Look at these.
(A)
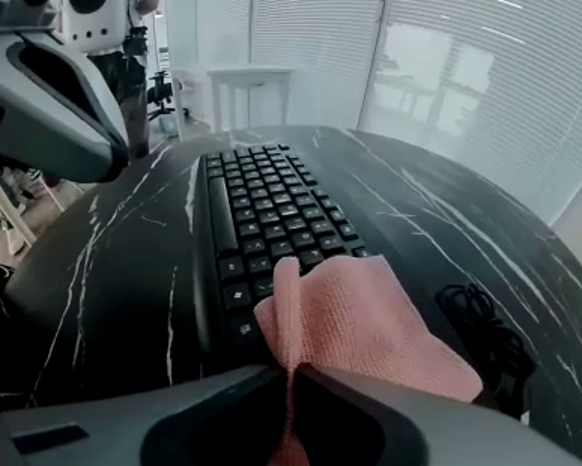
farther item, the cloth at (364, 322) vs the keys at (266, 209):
keys
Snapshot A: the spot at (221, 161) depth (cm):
27.7
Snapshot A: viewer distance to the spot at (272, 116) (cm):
167.3
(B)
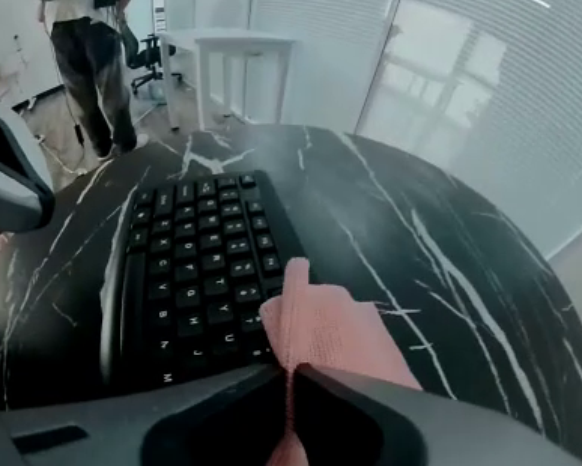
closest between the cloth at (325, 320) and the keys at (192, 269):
cloth
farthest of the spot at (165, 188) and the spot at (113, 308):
spot at (165, 188)
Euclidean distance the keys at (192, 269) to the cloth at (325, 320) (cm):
9.5
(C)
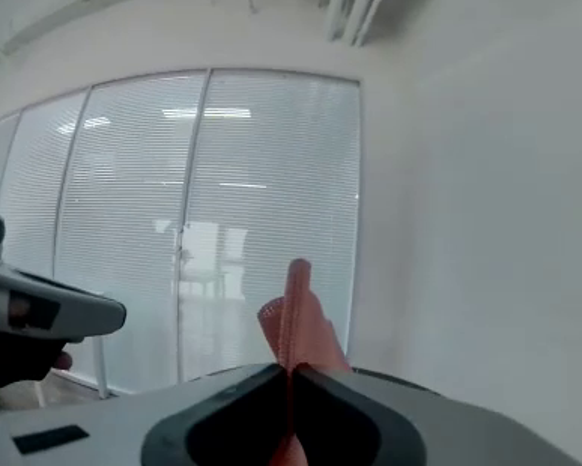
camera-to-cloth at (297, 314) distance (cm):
11.1
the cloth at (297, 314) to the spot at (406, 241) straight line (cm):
136.6
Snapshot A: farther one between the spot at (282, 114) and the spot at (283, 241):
spot at (282, 114)
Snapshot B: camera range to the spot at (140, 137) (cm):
159.6
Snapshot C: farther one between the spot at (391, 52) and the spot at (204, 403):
spot at (391, 52)
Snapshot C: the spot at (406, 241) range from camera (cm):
128.5
